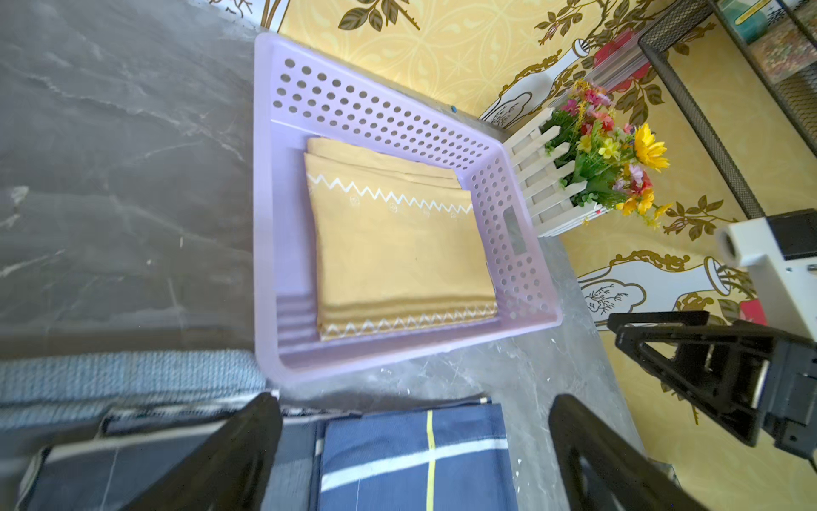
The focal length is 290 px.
does the gripper's pointing line pass within 3.6 cm of the yellow cloth near (404, 275)
No.
Need the left-right offset of the lilac perforated basket near (316, 98) wrt the fingertips.
About 9.8 cm to the left, I think.
To center the gripper's aim on the lilac perforated basket near (316, 98), which vertical direction in the camera picture?
Camera frame says up.
Distance of the yellow cloth near (404, 275) from the lens?
31.3 cm or so.
What is the depth gap between the gripper fingertips and the lilac perforated basket near (316, 98), along the approach direction only?
26.7 cm.
